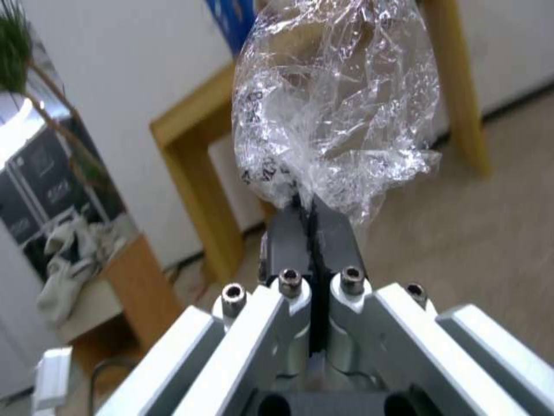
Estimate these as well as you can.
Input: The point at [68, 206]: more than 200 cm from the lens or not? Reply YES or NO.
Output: YES
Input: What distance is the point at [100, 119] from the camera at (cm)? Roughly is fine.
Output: approximately 209 cm
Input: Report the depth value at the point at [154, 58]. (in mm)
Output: approximately 1849 mm
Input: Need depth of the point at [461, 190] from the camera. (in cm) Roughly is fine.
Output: approximately 117 cm
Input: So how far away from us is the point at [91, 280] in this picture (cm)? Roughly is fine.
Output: approximately 128 cm
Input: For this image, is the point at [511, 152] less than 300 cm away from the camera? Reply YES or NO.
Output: YES
